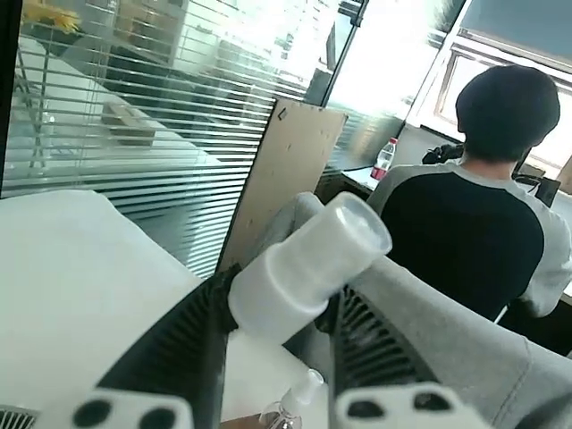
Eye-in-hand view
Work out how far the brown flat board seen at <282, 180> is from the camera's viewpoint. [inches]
43.7 inches
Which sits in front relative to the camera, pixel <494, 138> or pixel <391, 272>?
pixel <391, 272>
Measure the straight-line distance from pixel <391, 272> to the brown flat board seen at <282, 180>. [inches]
24.7 inches
